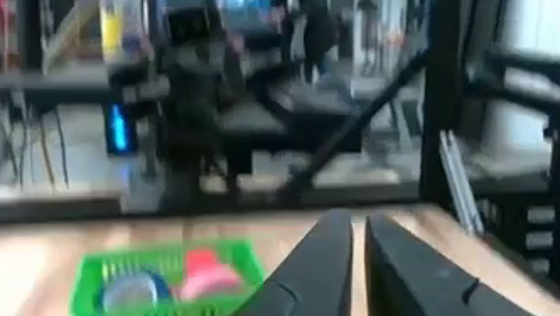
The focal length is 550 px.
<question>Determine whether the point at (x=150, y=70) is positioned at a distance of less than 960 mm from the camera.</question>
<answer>yes</answer>
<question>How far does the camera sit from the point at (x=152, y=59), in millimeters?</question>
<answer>It's roughly 567 mm from the lens.</answer>
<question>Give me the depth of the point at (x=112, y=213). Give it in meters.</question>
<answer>That's 0.81 m.</answer>
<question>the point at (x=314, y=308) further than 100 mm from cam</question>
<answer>no</answer>
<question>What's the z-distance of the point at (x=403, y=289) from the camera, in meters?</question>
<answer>The camera is 0.08 m from the point at (x=403, y=289).</answer>
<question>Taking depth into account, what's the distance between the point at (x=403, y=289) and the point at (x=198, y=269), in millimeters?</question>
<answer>roughly 454 mm</answer>
